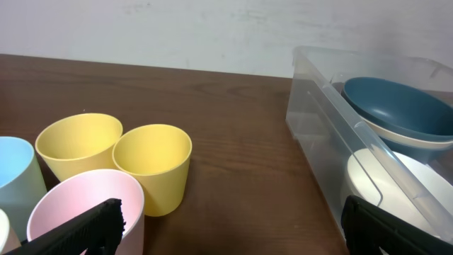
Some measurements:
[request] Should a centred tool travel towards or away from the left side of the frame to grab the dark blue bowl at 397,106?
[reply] away from
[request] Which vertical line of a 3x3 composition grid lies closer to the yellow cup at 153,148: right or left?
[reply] left
